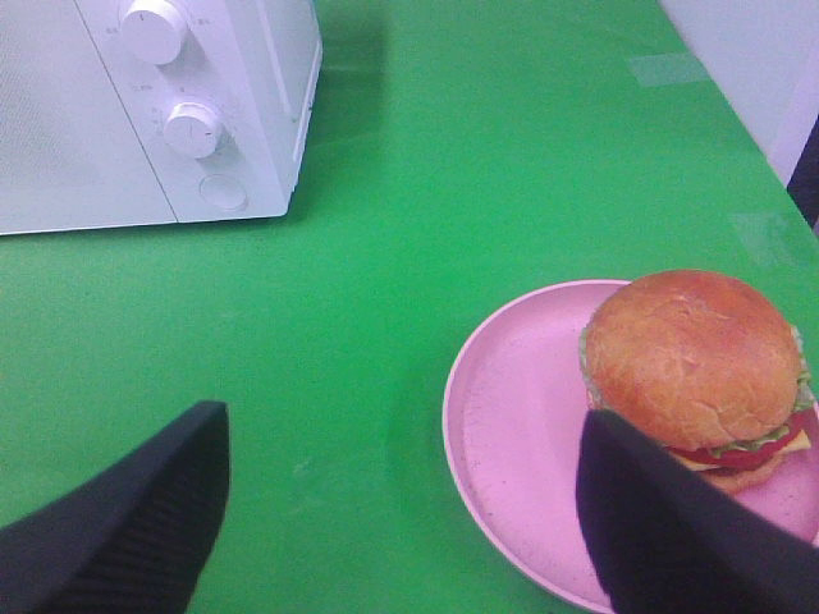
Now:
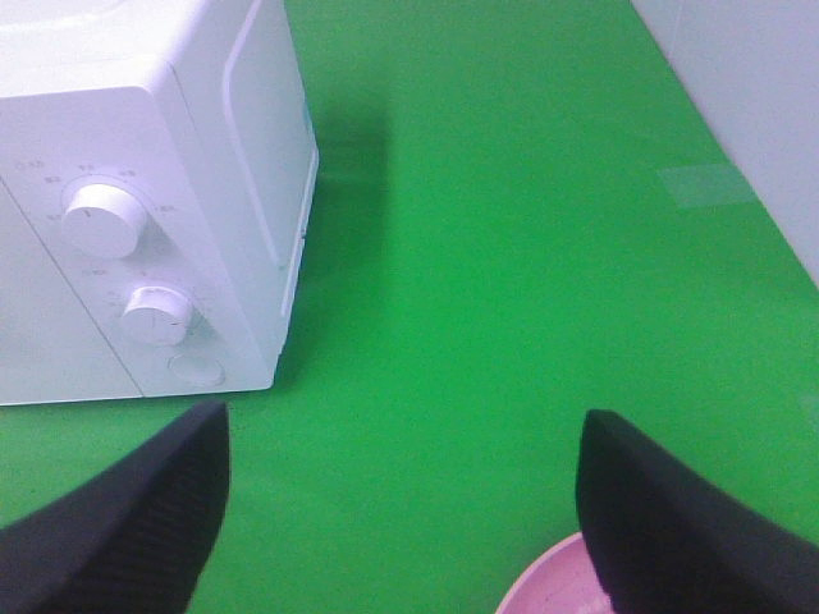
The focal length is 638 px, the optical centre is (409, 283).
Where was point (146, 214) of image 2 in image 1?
[186, 26]
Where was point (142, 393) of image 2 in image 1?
[177, 218]
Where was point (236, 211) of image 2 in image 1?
[257, 46]
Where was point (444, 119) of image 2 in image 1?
[435, 23]
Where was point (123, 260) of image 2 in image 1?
[166, 74]
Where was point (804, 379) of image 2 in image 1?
[736, 204]
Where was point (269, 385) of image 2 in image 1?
[285, 212]
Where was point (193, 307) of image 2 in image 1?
[222, 125]
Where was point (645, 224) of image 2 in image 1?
[611, 99]
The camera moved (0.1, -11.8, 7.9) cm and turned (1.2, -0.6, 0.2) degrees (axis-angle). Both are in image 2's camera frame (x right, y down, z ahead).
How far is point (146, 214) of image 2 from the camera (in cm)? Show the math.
In image 1: (186, 26)
Lens distortion: small
Without the rotation = (186, 26) rotated by (-1.2, 0.6, -0.2) degrees = (194, 43)
Shift in y = 43 − 214 = -171 px
Pixels from centre = 43 − 283 = -240 px
Depth = (focal length × move down − pixels from centre × move ahead) ÷ shift = (638 × (-11.8) − (-240) × 7.9) ÷ (-171) = (-7528.4 − (-1896)) ÷ (-171) = -5632.4 ÷ (-171) = 32.9 cm
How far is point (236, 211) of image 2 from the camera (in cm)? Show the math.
In image 1: (257, 46)
Lens distortion: small
Without the rotation = (257, 46) rotated by (-1.2, 0.6, -0.2) degrees = (264, 62)
Shift in y = 62 − 211 = -149 px
Pixels from centre = 62 − 283 = -221 px
Depth = (focal length × move down − pixels from centre × move ahead) ÷ shift = (638 × (-11.8) − (-221) × 7.9) ÷ (-149) = (-7528.4 − (-1745.9)) ÷ (-149) = -5782.5 ÷ (-149) = 38.8 cm
